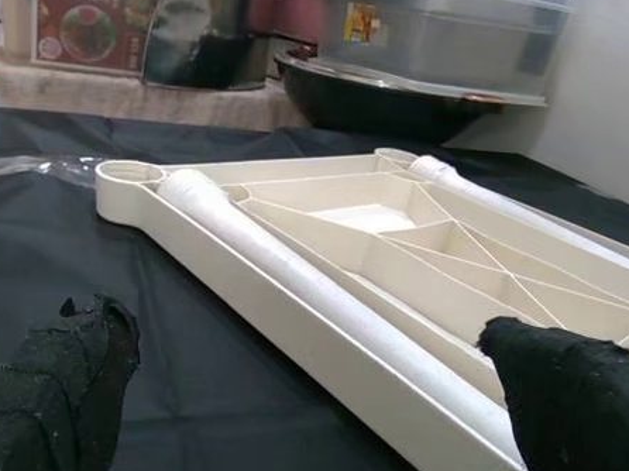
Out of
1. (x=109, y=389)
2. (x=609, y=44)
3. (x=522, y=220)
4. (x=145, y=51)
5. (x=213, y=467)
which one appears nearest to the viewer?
(x=109, y=389)

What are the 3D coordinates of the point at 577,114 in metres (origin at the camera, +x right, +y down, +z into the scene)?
(0.369, -0.169, 0.834)

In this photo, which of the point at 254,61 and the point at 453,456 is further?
the point at 254,61

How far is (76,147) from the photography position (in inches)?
22.11

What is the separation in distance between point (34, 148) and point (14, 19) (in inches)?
18.77

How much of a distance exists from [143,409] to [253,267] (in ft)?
0.34

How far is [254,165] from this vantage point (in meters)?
0.48

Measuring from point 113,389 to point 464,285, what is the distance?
0.30 metres

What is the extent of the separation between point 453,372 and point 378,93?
0.58 m

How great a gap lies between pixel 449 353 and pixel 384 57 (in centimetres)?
60.8

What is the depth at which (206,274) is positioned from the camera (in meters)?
0.36

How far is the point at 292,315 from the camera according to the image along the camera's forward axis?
300 mm

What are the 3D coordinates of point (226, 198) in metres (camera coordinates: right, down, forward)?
(-0.062, -0.026, 0.395)

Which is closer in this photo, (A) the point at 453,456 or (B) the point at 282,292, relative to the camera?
(A) the point at 453,456

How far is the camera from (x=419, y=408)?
245 millimetres

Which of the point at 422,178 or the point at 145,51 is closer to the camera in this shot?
the point at 422,178

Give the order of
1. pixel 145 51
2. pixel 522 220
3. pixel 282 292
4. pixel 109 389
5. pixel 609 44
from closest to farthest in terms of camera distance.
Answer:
1. pixel 109 389
2. pixel 282 292
3. pixel 522 220
4. pixel 609 44
5. pixel 145 51

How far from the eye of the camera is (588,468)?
7.5cm

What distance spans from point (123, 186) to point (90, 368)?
0.36m

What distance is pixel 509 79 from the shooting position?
0.84 m

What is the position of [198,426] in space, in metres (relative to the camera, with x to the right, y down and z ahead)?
(-0.052, 0.085, 0.247)

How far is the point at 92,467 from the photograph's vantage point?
0.08 metres

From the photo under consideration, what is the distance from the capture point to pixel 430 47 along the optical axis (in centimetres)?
76.9
